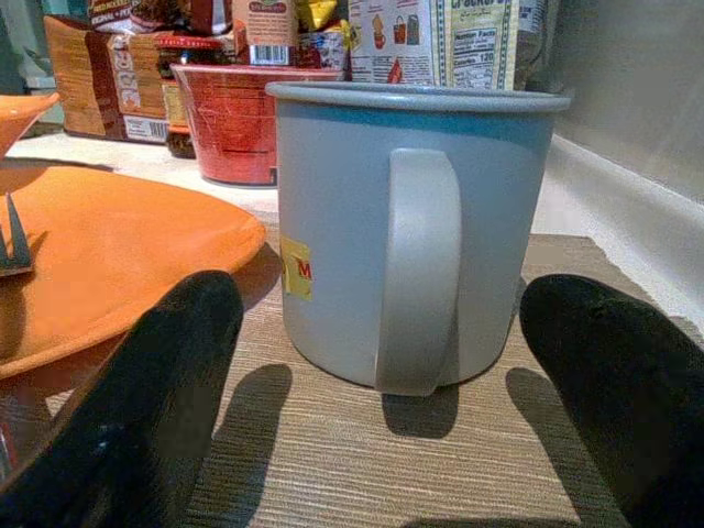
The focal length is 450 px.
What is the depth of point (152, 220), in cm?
21.7
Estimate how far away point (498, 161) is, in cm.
9.9
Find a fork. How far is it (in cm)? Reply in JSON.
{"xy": [15, 264], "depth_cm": 17.0}
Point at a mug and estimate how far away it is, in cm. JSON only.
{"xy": [409, 184], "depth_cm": 8.4}
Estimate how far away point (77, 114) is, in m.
0.480
